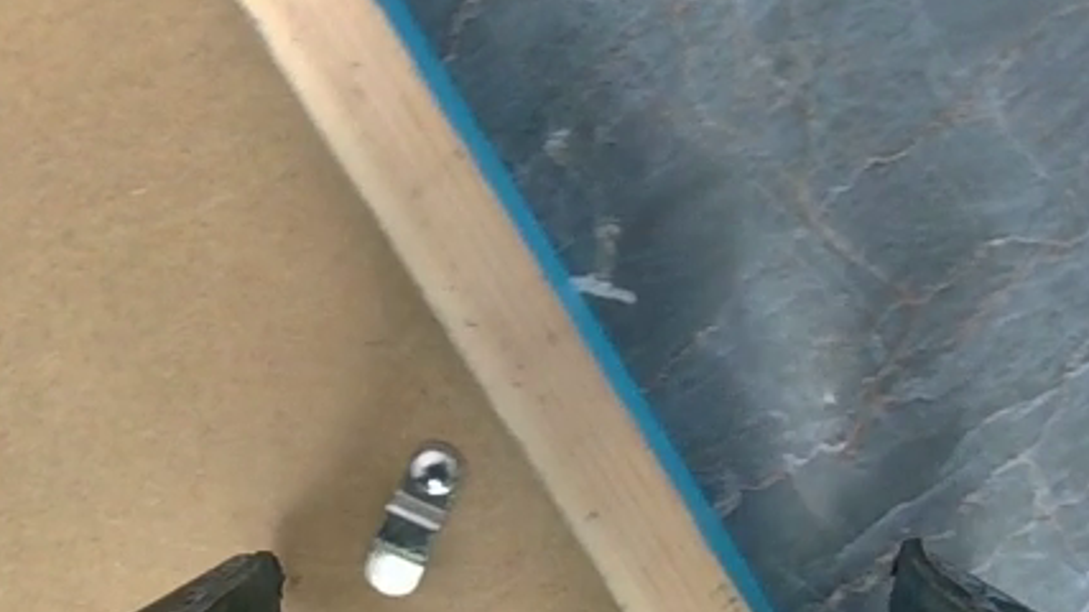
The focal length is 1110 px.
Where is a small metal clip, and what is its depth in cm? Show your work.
Location: (429, 480)
Edge pixels: (382, 593), (444, 445)
Apparent span = √((444 - 382)² + (593 - 445)²) = 160 px
True span ≈ 2.3 cm
Distance from the camera = focal length × true span / apparent span = 1110 × 2.3 / 160 = 16.0 cm
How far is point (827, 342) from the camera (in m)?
0.154
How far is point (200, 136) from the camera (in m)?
0.154
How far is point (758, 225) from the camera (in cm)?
15.1
